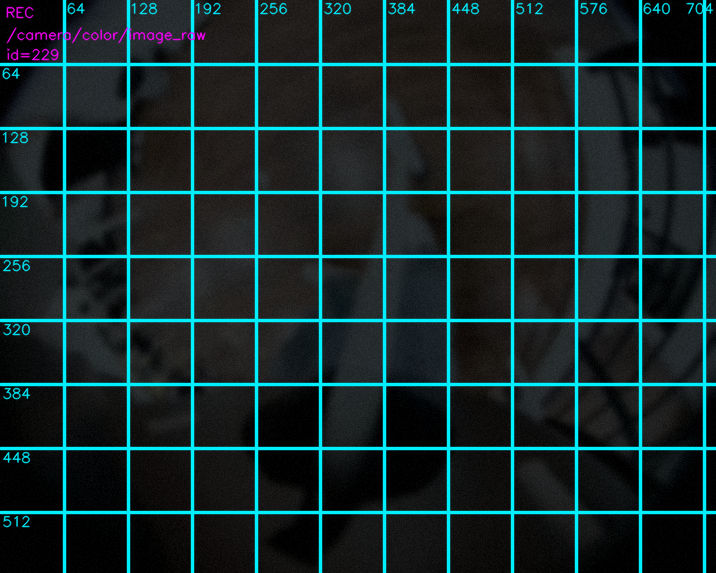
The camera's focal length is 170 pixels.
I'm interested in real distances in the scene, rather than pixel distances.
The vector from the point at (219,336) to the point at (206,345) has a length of 0.560 meters.
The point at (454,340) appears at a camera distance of 0.826 meters.
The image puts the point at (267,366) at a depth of 1.367 meters.
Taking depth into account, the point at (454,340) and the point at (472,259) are 0.482 meters apart.
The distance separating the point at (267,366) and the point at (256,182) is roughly 1.478 meters.
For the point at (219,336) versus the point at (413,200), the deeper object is the point at (219,336).
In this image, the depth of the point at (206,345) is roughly 1.528 meters.
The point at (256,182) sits 0.585 meters from the camera.
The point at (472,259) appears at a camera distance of 0.597 meters.
